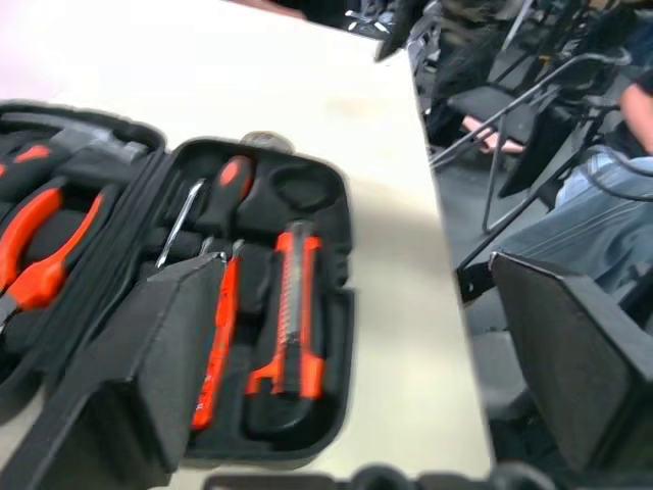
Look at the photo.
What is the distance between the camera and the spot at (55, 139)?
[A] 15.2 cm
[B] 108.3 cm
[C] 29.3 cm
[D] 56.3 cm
C
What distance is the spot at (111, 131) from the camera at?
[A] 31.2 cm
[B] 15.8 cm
A
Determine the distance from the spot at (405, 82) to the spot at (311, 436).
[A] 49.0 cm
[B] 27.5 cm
A
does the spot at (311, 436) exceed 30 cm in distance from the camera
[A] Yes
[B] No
B
